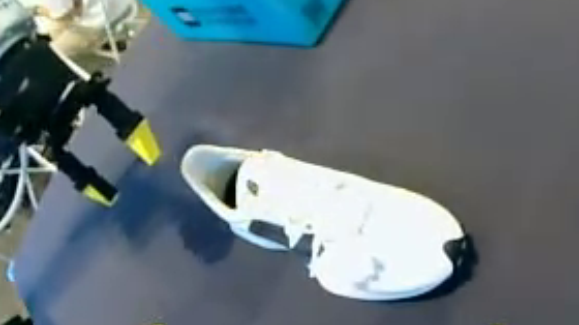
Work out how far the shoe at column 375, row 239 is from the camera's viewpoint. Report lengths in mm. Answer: 361 mm.
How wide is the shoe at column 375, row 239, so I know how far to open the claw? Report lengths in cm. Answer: 9.0 cm.
